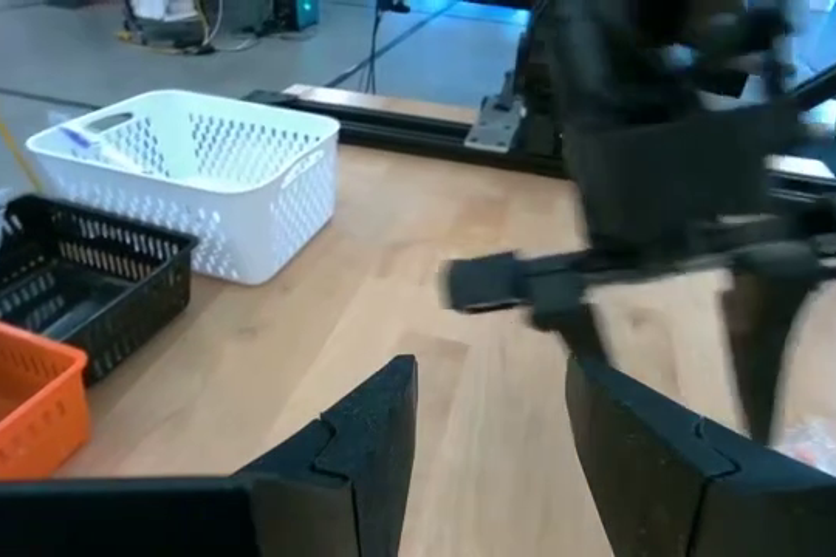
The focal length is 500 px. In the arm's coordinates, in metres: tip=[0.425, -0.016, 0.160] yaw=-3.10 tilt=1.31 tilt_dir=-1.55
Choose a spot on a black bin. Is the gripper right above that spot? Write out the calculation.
Black bin: pixel (92, 268)
Where the gripper would land: below the picture
Error right in the picture ≈ -0.264 m
Error up in the picture ≈ 0.235 m
Picture right, in the arm's axes = (cos(yaw), sin(yaw)) = (cos(-3.10), sin(-3.10)) = (-0.999, -0.042)
Picture up, in the arm's axes = (-sin(yaw), cos(yaw)) = (0.042, -0.999)
Move = error right · picture right + error up · picture up = -0.264 · (-0.999, -0.042) + 0.235 · (0.042, -0.999) = (0.274, -0.224) m
Goal = tip + move = (0.425, -0.016) + (0.274, -0.224) = (0.699, -0.240) m
Distance to move = √(0.274² + (-0.224)²) = 0.354 m
Lined up (within 0.02 m)? 0.354 ≥ 0.02, so no
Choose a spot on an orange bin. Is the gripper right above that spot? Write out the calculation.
Orange bin: pixel (27, 447)
Where the gripper would land: below the picture
Error right in the picture ≈ -0.191 m
Error up in the picture ≈ 0.064 m
Picture right, in the arm's axes = (cos(yaw), sin(yaw)) = (cos(-3.10), sin(-3.10)) = (-0.999, -0.042)
Picture up, in the arm's axes = (-sin(yaw), cos(yaw)) = (0.042, -0.999)
Move = error right · picture right + error up · picture up = -0.191 · (-0.999, -0.042) + 0.064 · (0.042, -0.999) = (0.193, -0.056) m
Goal = tip + move = (0.425, -0.016) + (0.193, -0.056) = (0.618, -0.072) m
Distance to move = √(0.193² + (-0.056)²) = 0.201 m
Lined up (within 0.02 m)? 0.201 ≥ 0.02, so no
